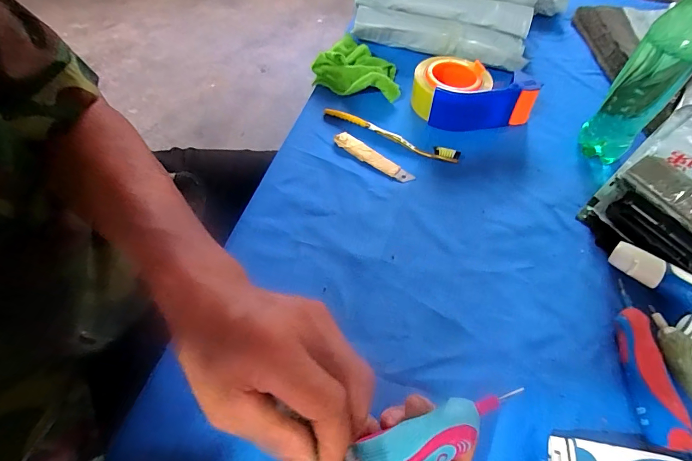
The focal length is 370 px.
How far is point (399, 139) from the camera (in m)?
0.470
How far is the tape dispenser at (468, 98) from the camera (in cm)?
50.6
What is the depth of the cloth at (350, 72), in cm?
55.3
